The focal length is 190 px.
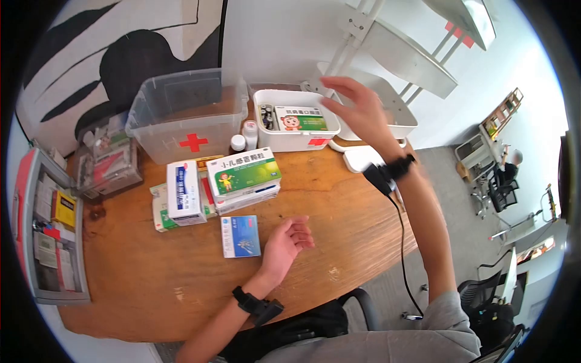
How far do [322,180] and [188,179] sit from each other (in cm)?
33.8

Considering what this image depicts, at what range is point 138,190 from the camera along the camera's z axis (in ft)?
1.16

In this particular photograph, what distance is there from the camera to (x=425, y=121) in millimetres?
1388

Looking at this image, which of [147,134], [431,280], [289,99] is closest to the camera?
[431,280]

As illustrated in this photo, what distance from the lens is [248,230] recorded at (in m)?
0.38

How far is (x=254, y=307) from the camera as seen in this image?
289 millimetres

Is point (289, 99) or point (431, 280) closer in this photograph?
point (431, 280)

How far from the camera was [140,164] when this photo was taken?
35.1 cm

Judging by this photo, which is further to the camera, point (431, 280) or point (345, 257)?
point (345, 257)

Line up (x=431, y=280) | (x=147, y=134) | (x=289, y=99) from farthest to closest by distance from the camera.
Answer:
(x=289, y=99), (x=147, y=134), (x=431, y=280)

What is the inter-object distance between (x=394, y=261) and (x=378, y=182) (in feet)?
1.04

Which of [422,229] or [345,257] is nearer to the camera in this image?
[422,229]

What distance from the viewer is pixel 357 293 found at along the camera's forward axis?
49.6cm

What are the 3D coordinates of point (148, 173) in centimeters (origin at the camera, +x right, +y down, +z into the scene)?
(-35.7, -1.1, 36.4)

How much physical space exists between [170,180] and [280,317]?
0.36m

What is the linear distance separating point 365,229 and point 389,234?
0.09 metres

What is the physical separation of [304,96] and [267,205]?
1.065 ft

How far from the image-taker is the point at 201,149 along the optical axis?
40.9 centimetres

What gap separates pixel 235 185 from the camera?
1.117 ft

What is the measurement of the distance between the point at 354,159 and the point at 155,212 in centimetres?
54.6

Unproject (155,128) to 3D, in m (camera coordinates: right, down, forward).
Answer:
(-0.334, -0.122, 0.357)

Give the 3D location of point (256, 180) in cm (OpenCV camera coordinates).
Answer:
(-6.8, 0.4, 35.8)

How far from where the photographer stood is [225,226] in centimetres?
36.7
